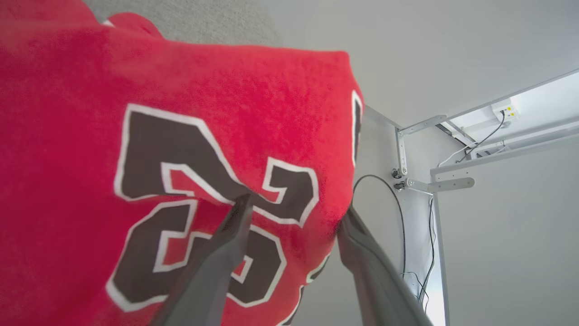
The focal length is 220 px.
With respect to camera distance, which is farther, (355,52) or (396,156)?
(396,156)

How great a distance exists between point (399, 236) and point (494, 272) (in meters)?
0.34

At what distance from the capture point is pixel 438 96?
80.5 centimetres

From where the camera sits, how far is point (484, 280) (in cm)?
78.6

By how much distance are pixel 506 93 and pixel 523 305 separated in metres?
0.72

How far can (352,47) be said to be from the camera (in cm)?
63.0

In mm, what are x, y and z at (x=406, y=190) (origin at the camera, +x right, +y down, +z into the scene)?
(538, 127, 1007)

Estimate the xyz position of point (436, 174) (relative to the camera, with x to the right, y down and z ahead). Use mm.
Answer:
(666, 51, 991)

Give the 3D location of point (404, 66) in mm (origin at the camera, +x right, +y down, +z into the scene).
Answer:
(361, -297, 685)

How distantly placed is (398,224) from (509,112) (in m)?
0.99

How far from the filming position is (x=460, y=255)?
85.8cm

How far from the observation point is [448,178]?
0.96 m

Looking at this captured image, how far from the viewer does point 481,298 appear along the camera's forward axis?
780mm

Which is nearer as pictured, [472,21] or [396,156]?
[472,21]

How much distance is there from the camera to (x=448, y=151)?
1.43 m

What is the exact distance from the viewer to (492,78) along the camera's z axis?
0.71m

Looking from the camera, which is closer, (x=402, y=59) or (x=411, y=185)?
(x=402, y=59)

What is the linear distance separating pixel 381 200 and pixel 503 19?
638 millimetres

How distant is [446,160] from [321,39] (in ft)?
3.93

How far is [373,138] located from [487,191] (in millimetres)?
471

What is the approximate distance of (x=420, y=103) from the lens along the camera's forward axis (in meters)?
0.84
